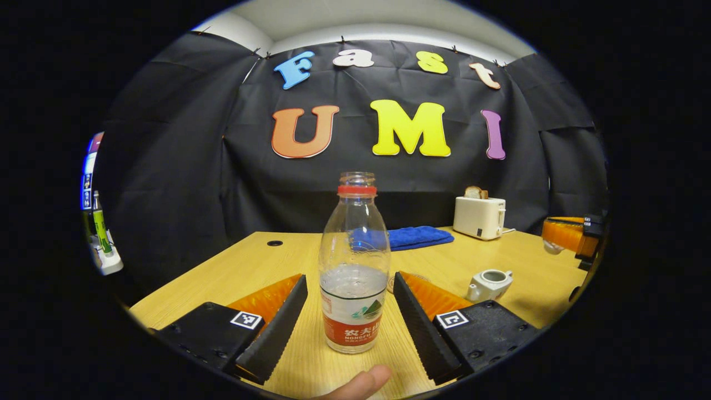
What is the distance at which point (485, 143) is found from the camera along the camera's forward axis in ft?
2.036

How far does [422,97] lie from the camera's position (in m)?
0.623

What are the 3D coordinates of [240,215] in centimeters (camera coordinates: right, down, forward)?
(-48.0, 5.9, 63.4)

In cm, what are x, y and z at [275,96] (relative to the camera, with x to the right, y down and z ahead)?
(-37.3, -57.0, 63.0)

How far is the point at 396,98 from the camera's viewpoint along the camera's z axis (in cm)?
62.3

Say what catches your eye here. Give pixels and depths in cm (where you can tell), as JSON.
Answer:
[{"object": "water bottle", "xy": [355, 266]}, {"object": "table", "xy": [266, 261], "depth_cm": 34.9}]

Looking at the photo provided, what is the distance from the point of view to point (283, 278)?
11.04 inches

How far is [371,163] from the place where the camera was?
62.8 cm

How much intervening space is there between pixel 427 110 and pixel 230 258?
910 mm

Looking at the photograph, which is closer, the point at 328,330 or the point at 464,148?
the point at 328,330

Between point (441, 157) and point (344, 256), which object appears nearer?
point (344, 256)

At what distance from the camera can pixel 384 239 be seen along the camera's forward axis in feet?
0.382

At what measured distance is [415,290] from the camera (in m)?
0.111

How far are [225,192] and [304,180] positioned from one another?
0.360 meters

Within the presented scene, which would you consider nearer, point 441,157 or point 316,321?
point 316,321

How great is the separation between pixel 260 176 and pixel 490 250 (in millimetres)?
834

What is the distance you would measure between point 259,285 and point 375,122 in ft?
2.273

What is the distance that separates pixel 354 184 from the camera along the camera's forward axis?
116 mm
